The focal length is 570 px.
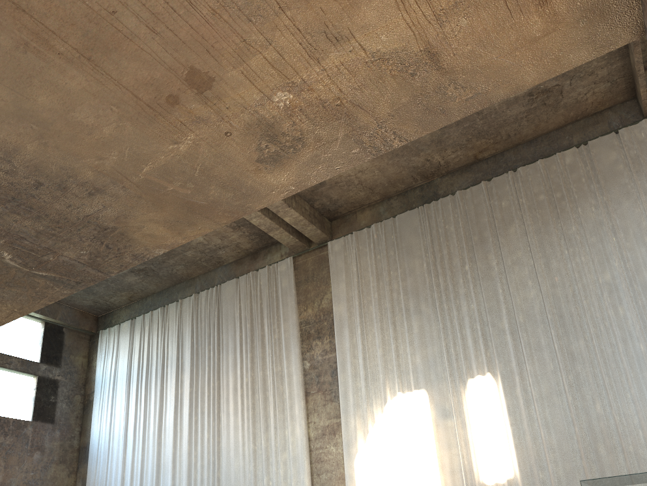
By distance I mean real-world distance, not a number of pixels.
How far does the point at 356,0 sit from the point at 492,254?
9589mm

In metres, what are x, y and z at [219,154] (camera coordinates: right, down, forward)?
(-0.71, -0.59, 4.01)

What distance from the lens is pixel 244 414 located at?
543 inches

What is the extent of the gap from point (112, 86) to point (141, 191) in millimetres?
1003

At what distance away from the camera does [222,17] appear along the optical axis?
312 centimetres

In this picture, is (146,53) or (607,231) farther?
(607,231)

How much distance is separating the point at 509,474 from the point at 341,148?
8249mm

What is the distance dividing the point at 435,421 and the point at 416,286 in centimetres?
302

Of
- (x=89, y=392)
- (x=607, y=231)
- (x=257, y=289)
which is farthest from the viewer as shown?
(x=89, y=392)

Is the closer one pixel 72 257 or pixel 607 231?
pixel 72 257

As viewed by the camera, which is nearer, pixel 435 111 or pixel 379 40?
pixel 379 40

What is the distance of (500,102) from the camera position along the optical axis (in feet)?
38.6

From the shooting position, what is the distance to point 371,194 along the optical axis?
14118mm

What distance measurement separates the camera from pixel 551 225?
37.9 feet

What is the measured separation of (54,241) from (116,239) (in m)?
0.50

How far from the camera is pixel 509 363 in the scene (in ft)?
35.5

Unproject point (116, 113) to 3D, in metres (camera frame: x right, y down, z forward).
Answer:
(-1.26, -0.78, 3.63)

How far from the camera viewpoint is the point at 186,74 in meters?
3.41

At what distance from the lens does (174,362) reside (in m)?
15.8

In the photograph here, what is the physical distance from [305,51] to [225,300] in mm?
12927

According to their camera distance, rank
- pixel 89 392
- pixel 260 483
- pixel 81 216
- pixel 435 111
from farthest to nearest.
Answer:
pixel 89 392 → pixel 260 483 → pixel 81 216 → pixel 435 111

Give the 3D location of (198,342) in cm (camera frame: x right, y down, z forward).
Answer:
(-348, 276, 1568)

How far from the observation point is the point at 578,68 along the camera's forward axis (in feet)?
36.6
